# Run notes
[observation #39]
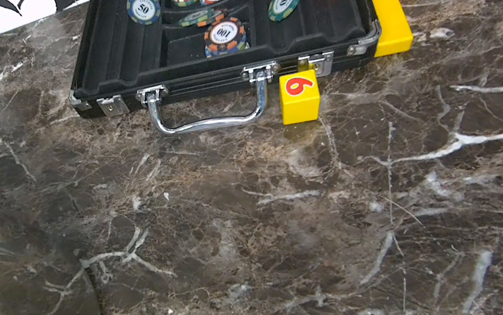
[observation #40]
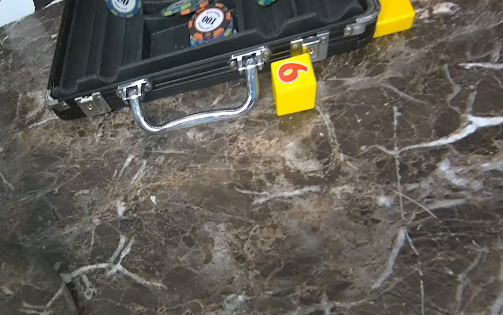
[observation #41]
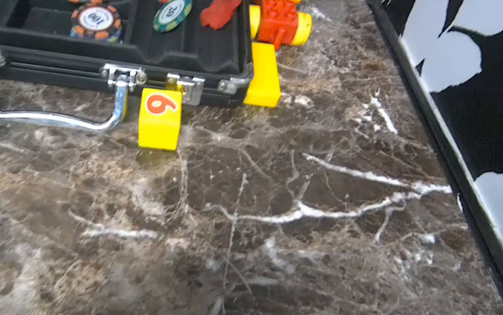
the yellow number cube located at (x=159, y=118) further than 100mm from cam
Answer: Yep
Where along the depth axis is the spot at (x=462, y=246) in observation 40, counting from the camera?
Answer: 223mm
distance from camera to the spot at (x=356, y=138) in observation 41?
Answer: 298mm
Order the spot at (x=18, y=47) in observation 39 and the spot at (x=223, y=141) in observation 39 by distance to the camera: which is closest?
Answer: The spot at (x=223, y=141) in observation 39
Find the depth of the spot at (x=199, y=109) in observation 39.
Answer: 318mm
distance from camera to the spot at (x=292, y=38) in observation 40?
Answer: 265mm
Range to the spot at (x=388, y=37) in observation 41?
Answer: 406mm
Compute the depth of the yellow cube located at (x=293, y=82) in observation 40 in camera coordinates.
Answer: 251mm
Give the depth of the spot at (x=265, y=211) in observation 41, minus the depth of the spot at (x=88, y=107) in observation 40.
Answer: -43mm
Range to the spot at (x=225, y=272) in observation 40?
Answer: 223mm
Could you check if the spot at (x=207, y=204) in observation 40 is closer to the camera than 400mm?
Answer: Yep
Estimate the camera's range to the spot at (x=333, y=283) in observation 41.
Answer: 221mm
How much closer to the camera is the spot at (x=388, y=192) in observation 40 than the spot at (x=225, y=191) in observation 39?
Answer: 39mm
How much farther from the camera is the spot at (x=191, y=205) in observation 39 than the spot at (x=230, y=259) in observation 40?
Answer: 47mm
